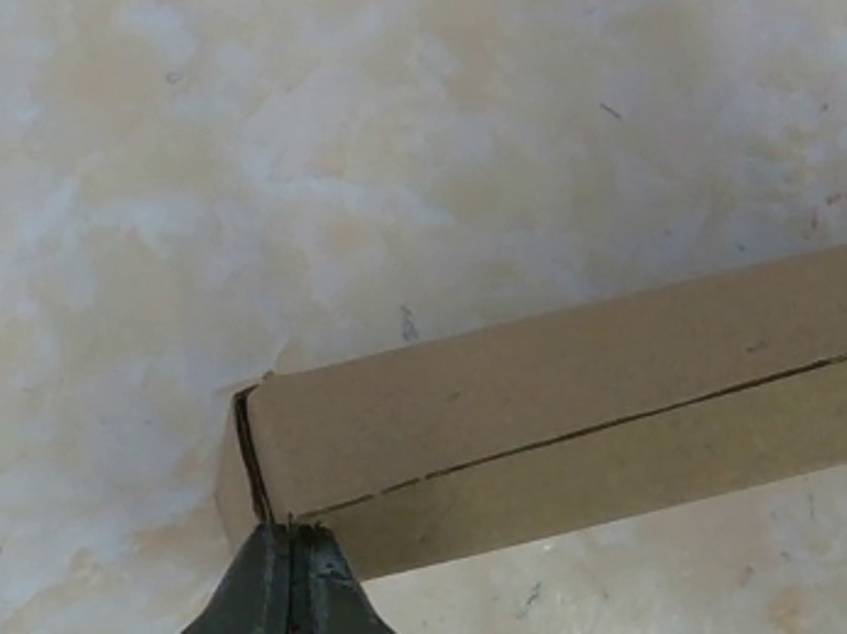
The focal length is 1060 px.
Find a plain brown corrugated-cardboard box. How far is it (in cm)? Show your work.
Position in the image: (517, 432)
Endpoints: (753, 267), (800, 470)
Size in pixels = √((800 − 753)² + (470 − 267)²) = 208 px
Physical size ≈ 3.1 cm
Distance from the camera = focal length × physical size ÷ size in pixels = 1060 × 3.1 ÷ 208 = 15.8 cm
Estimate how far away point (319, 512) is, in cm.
13.9
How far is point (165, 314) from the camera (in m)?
0.29
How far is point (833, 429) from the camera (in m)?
0.15
